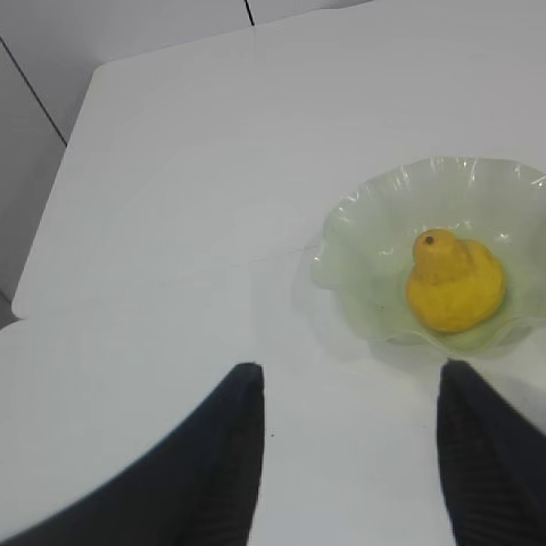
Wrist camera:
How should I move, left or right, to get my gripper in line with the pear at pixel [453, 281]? right
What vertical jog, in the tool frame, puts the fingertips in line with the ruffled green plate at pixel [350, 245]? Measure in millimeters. down 94 mm
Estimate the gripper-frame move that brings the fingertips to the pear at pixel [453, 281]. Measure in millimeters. right 77 mm, down 88 mm, forward 265 mm
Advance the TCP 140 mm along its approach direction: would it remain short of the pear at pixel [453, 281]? yes
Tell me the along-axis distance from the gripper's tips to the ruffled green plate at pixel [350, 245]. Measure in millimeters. 356 mm
